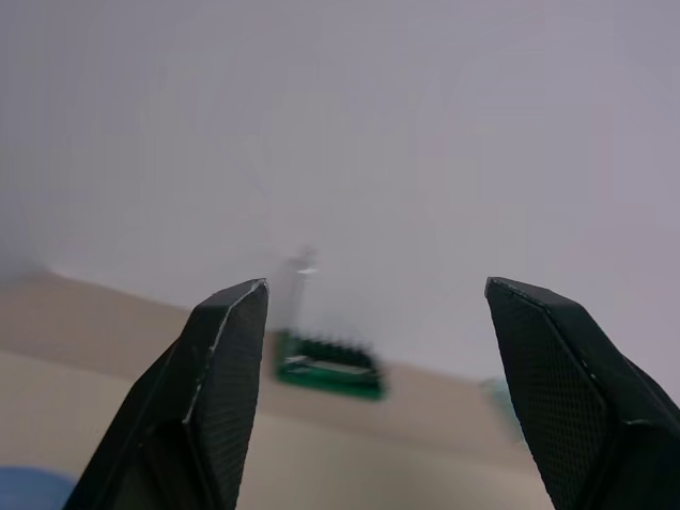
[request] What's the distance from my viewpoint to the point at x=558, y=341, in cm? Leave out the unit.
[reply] 7
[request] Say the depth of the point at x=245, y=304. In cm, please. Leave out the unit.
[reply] 8
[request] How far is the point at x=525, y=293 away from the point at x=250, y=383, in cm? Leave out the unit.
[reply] 6
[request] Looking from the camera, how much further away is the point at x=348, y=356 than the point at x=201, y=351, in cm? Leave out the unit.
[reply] 54
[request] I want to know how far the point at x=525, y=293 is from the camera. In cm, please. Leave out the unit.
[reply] 8
